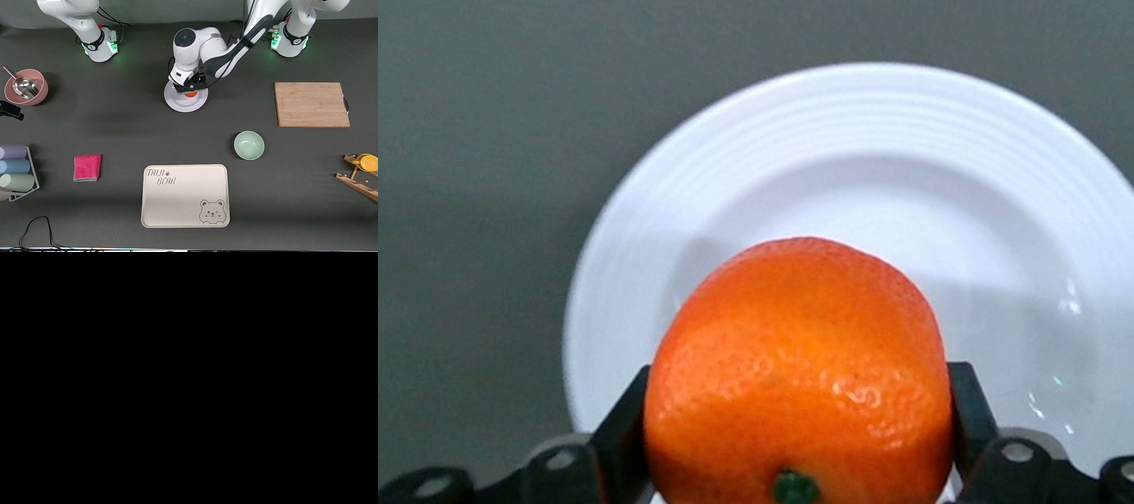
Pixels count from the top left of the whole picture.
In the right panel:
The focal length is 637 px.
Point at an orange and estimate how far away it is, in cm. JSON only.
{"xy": [797, 401], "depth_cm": 11.6}
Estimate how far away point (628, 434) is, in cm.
12.5
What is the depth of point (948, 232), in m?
0.24
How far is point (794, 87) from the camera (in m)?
0.21
